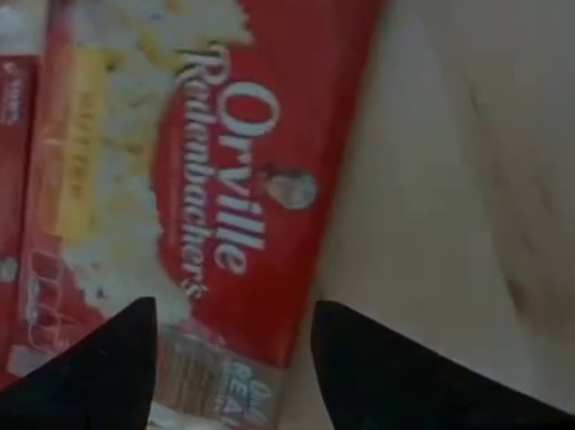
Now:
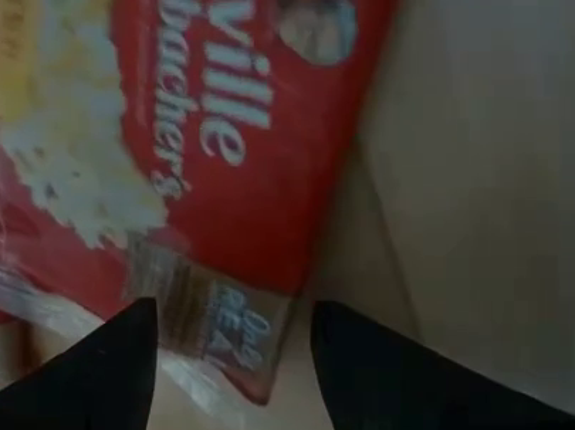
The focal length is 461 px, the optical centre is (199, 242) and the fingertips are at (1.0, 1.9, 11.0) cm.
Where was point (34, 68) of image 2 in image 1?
[94, 207]
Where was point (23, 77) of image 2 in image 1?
[86, 213]
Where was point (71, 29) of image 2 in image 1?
[121, 181]
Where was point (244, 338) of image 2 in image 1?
[251, 402]
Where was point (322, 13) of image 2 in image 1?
[293, 178]
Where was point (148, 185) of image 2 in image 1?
[177, 288]
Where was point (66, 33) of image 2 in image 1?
[117, 184]
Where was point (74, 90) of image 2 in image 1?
[119, 222]
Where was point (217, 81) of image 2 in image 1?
[226, 218]
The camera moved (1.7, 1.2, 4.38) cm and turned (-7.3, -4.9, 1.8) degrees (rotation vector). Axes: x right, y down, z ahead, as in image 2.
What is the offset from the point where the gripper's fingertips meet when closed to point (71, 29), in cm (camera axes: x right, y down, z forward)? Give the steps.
In image 1: (121, 181)
Lens distortion: small
Corrected for the turn = (121, 181) rotated by (7.3, 4.9, -1.8) degrees = (157, 123)
Disparity in y = 123 - 29 = 94 px
Pixels from centre = 123 - 242 = -119 px
Depth = (focal length · move down - pixels from centre · move ahead) / disparity = (461 · 1.2 - (-119) · 4.38) / 94 = (553.2 - (-521.22)) / 94 = 1074.42 / 94 = 11.4 cm
Right of the camera = (x - centre x) · depth / focal length = (71 - 199) · 11.4 / 461 = -3.2 cm
Down from the camera = (y - centre y) · depth / focal length = (29 - 242) · 11.4 / 461 = -5.3 cm
From the fingertips = (right, down, depth) - fingertips = (-3.2, -5.3, 11.4) - (1.0, 1.9, 11.0) = (-4.2, -7.2, 0.4) cm
Between the fingers? no
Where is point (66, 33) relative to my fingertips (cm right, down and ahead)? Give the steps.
In image 1: (117, 184)
Lens distortion: small
Corrected for the turn = (117, 184) rotated by (7.3, 4.9, -1.8) degrees = (153, 126)
Disparity in y = 126 - 33 = 93 px
Pixels from centre = 126 - 242 = -116 px
Depth = (focal length · move down - pixels from centre · move ahead) / disparity = (461 · 1.2 - (-116) · 4.38) / 93 = (553.2 - (-508.08)) / 93 = 1061.28 / 93 = 11.4 cm
Right of the camera = (x - centre x) · depth / focal length = (66 - 199) · 11.4 / 461 = -3.3 cm
Down from the camera = (y - centre y) · depth / focal length = (33 - 242) · 11.4 / 461 = -5.2 cm
From the fingertips = (right, down, depth) - fingertips = (-3.3, -5.2, 11.4) - (1.0, 1.9, 11.0) = (-4.3, -7.1, 0.4) cm
Between the fingers? no
